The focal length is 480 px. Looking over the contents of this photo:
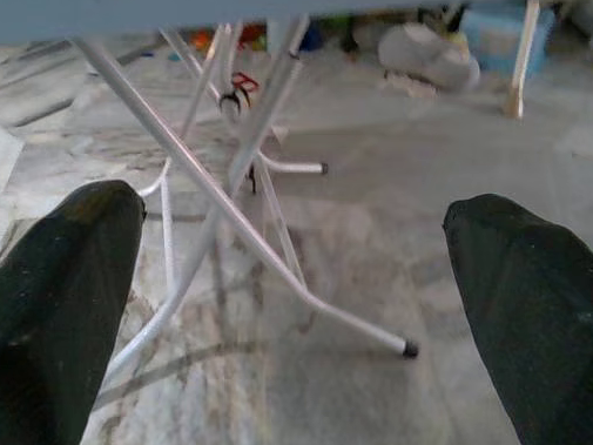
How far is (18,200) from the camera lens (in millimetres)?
1202

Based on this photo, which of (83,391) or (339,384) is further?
(339,384)

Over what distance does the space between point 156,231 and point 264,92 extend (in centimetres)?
62.5

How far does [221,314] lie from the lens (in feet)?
3.162

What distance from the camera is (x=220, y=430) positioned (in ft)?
2.652

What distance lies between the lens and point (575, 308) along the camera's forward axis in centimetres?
6.6

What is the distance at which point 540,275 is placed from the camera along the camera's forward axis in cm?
7.1

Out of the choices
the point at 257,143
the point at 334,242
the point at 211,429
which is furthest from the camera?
the point at 334,242

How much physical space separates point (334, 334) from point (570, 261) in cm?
89.0

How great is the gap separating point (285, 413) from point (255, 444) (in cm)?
7.1

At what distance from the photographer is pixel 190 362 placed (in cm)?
89.1

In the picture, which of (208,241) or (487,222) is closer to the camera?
(487,222)

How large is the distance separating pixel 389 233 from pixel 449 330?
0.269 m

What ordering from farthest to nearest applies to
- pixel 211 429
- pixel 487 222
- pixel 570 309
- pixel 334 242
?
1. pixel 334 242
2. pixel 211 429
3. pixel 487 222
4. pixel 570 309

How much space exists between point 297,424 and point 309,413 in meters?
0.027

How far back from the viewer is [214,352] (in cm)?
90.5

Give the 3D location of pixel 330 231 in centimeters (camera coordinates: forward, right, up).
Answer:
(112.9, 7.7, -2.2)

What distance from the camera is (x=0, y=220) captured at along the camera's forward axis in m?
1.149

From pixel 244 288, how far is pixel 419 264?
0.381 metres

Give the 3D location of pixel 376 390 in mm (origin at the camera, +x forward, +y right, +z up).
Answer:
(861, 138, -294)

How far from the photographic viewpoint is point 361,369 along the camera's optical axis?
0.887m

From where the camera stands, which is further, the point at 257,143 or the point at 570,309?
the point at 257,143

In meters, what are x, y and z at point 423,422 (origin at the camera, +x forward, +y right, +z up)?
(0.826, 0.210, -0.332)
